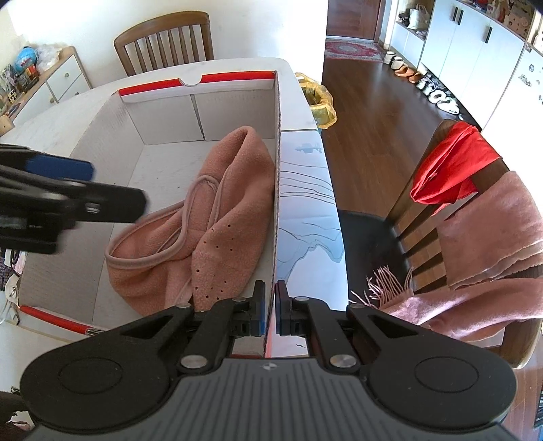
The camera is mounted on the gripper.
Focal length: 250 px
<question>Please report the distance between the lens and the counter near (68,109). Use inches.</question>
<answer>Roughly 17.8 inches from the viewpoint.</answer>
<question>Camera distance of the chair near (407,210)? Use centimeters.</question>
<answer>Estimated at 55.8 centimeters.</answer>
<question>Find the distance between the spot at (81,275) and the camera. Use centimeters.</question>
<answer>Roughly 21.1 centimeters from the viewpoint.</answer>
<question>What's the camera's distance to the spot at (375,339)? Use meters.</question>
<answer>About 0.061 meters from the camera.</answer>
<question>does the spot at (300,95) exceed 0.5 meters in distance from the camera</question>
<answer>No.</answer>
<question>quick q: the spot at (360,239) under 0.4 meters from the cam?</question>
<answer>No.</answer>
